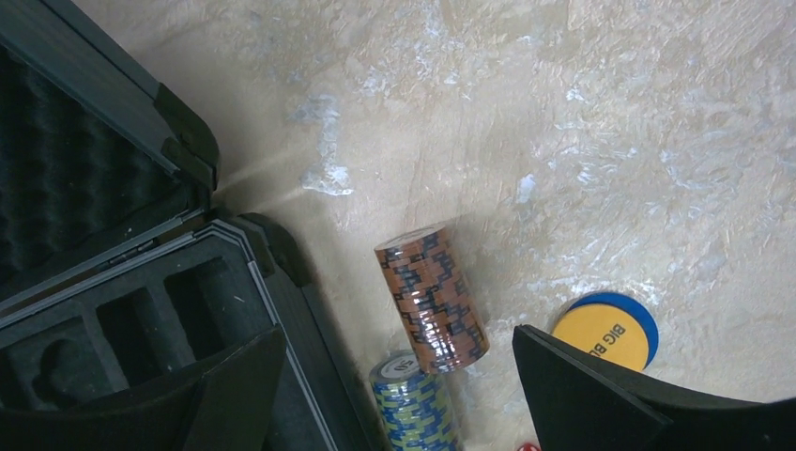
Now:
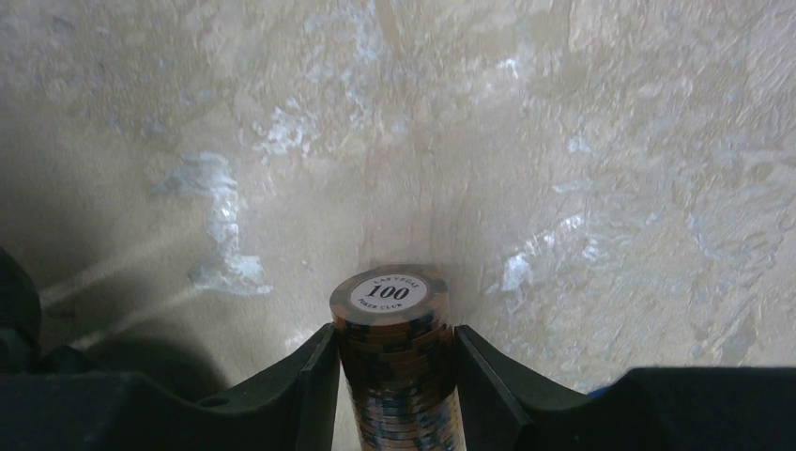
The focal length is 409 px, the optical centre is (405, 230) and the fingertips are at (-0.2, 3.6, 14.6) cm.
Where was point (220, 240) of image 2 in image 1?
[323, 154]
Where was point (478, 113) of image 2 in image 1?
[503, 71]
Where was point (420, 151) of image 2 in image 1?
[462, 97]
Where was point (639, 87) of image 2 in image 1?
[619, 54]
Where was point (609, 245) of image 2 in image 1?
[598, 172]
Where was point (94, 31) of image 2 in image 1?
[271, 19]
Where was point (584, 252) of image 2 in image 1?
[578, 176]
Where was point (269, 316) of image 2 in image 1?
[348, 211]
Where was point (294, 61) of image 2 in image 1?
[385, 36]
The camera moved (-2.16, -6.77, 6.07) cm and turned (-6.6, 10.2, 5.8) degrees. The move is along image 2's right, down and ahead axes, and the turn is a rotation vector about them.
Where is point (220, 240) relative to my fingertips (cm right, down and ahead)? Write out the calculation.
In image 1: (323, 154)
Lens distortion: small
Corrected for the turn = (323, 154) rotated by (6.6, -10.2, -5.8) degrees = (229, 112)
Shift in y = 112 - 240 = -128 px
Pixels from centre = 112 - 230 = -118 px
Depth = (focal length * move down - pixels from centre * move ahead) / shift = (409 * (-6.77) - (-118) * 6.07) / (-128) = (-2768.93 - (-716.26)) / (-128) = -2052.67 / (-128) = 16.0 cm
Right of the camera = (x - centre x) * depth / focal length = (220 - 405) * 16.0 / 409 = -7.2 cm
Down from the camera = (y - centre y) * depth / focal length = (240 - 230) * 16.0 / 409 = 0.4 cm
Offset = (right, down, depth) - fingertips = (-7.2, 0.4, 16.0) - (-0.2, 3.6, 14.6) = (-7.0, -3.2, 1.4) cm
Between the fingers? no
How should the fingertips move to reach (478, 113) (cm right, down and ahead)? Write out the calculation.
In image 1: (503, 71)
Lens distortion: small
Corrected for the turn = (503, 71) rotated by (6.6, -10.2, -5.8) degrees = (412, 13)
Shift in y = 13 - 113 = -100 px
Pixels from centre = 13 - 230 = -217 px
Depth = (focal length * move down - pixels from centre * move ahead) / shift = (409 * (-6.77) - (-217) * 6.07) / (-100) = (-2768.93 - (-1317.19)) / (-100) = -1451.74 / (-100) = 14.5 cm
Right of the camera = (x - centre x) * depth / focal length = (478 - 405) * 14.5 / 409 = 2.6 cm
Down from the camera = (y - centre y) * depth / focal length = (113 - 230) * 14.5 / 409 = -4.1 cm
Offset = (right, down, depth) - fingertips = (2.6, -4.1, 14.5) - (-0.2, 3.6, 14.6) = (2.8, -7.7, -0.1) cm
Between the fingers? no
